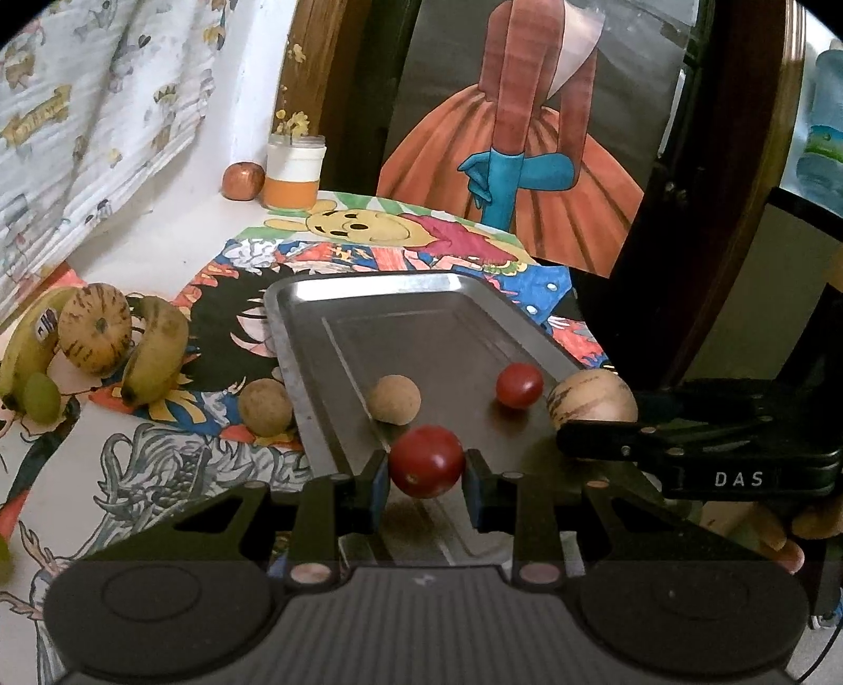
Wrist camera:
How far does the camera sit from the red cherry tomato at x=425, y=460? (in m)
I'd say 0.140 m.

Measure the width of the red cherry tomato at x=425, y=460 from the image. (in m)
Close to 0.030 m.

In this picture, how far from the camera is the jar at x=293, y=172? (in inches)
It's roughly 17.7 in from the lens.

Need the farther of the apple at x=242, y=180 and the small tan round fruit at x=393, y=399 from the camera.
It would be the apple.

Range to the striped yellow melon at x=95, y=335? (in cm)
Roughly 16.1 cm.

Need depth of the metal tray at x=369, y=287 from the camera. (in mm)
About 323 mm.

